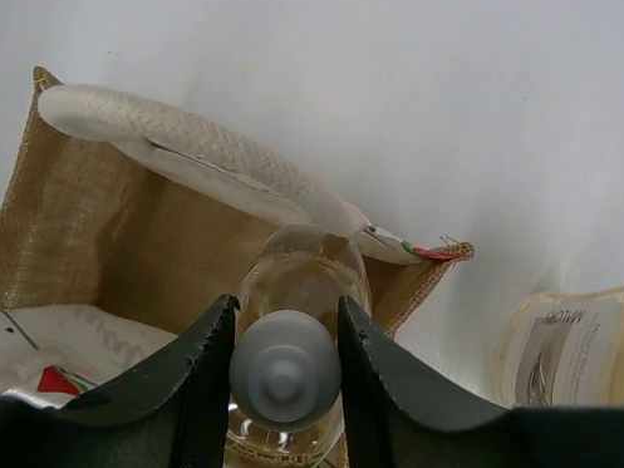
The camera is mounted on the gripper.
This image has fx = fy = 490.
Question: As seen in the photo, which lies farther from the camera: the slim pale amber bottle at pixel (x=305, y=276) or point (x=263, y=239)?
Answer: point (x=263, y=239)

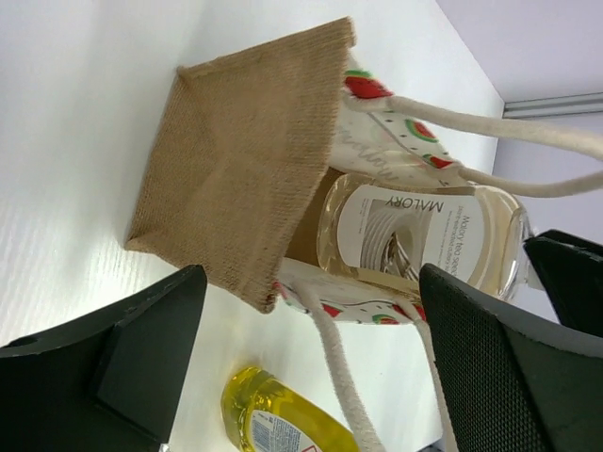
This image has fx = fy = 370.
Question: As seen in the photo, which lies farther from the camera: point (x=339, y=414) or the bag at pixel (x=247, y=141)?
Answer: point (x=339, y=414)

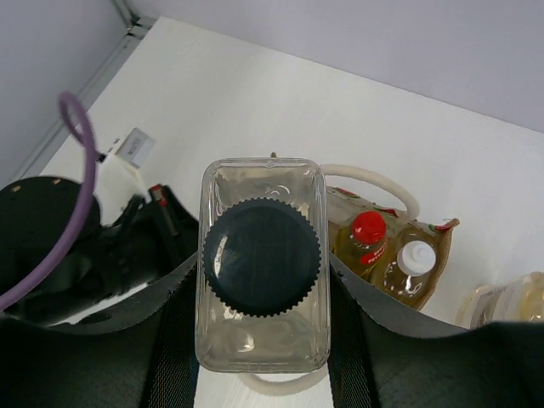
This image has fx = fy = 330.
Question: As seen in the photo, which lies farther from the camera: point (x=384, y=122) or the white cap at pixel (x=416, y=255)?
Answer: point (x=384, y=122)

